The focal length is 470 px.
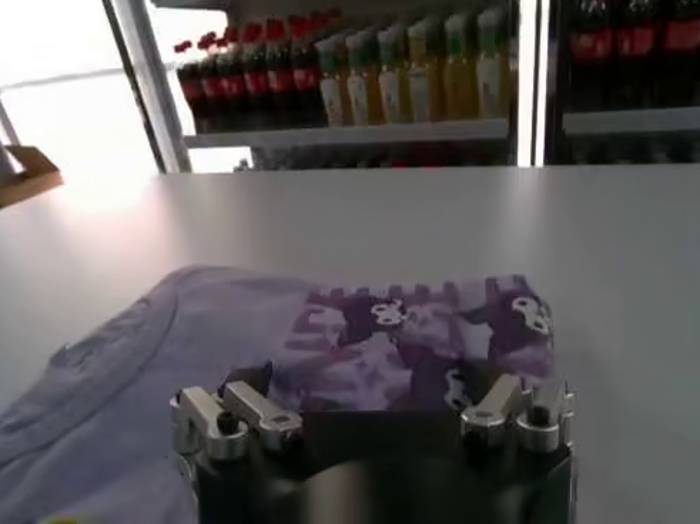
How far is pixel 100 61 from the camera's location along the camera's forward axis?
2167 mm

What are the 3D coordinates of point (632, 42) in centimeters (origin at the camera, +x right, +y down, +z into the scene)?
(50.3, -39.2, 83.4)

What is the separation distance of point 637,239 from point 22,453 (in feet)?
1.360

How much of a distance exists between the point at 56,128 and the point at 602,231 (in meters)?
2.855

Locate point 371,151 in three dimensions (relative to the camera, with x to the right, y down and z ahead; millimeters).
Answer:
(61, -314, 1350)

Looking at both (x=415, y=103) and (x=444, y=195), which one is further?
(x=415, y=103)

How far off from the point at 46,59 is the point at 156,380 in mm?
2646

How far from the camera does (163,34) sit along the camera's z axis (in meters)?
1.664

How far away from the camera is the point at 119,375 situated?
0.286m

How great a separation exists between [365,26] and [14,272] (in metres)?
0.992

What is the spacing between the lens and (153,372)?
0.944 ft

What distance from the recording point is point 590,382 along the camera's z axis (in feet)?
0.781

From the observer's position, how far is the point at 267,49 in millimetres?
1126

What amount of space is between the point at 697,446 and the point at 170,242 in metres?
0.454

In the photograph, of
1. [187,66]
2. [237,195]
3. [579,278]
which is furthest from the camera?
[187,66]

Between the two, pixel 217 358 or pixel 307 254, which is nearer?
pixel 217 358

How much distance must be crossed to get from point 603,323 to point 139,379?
0.278 metres

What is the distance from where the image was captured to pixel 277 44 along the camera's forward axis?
1124mm

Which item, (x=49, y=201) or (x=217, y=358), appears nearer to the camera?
(x=217, y=358)

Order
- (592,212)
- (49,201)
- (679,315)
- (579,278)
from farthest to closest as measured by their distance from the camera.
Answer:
(49,201) → (592,212) → (579,278) → (679,315)

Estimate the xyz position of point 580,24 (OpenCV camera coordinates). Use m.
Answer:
(0.418, -0.429, 0.849)

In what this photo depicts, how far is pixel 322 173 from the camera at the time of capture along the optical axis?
60.4 centimetres

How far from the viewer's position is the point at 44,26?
2205mm
